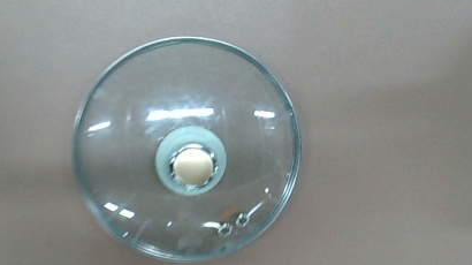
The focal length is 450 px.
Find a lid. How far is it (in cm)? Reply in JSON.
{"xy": [188, 146], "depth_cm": 43.2}
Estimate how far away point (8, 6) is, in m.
0.42
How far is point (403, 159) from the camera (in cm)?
48.9
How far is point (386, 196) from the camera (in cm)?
49.8
